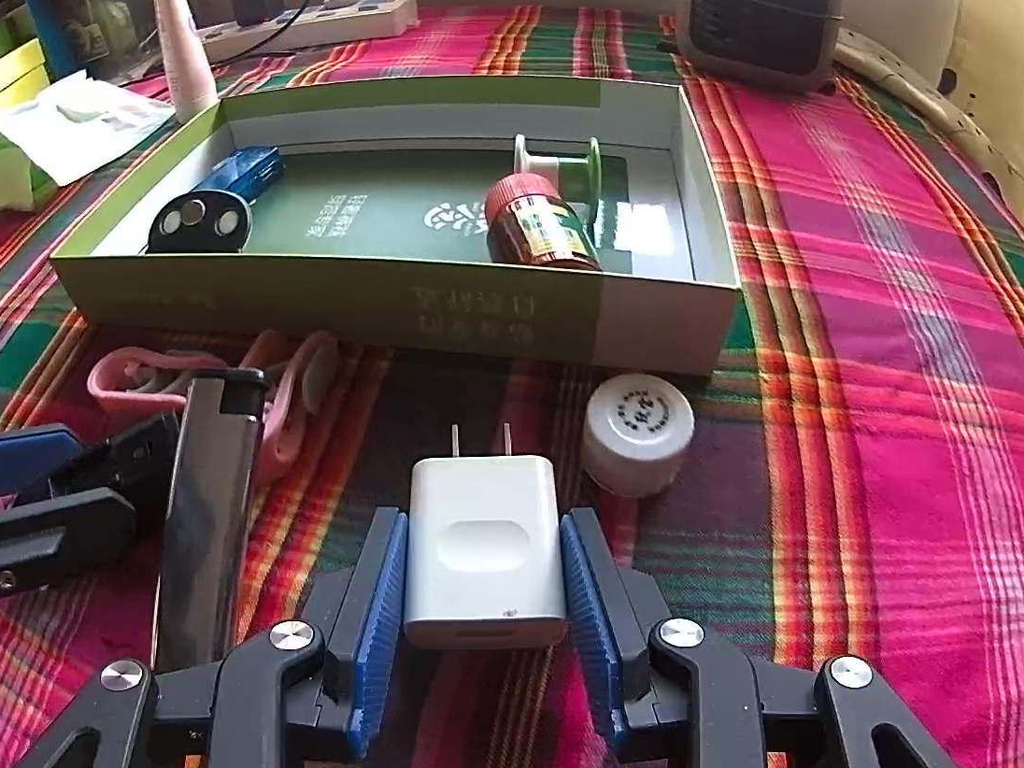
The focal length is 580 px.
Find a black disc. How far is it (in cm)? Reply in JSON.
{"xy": [200, 222], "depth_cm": 19.9}
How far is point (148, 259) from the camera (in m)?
0.164
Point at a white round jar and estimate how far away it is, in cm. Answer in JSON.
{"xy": [638, 432], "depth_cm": 13.1}
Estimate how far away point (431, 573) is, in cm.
11.1
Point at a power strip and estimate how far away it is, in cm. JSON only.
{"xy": [313, 19], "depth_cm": 42.6}
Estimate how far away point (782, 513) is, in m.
0.132
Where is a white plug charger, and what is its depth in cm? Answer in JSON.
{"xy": [482, 547], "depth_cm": 11.3}
